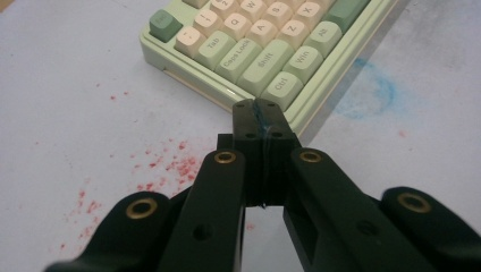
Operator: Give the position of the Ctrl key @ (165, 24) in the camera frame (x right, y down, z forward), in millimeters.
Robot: (-54, -80, 175)
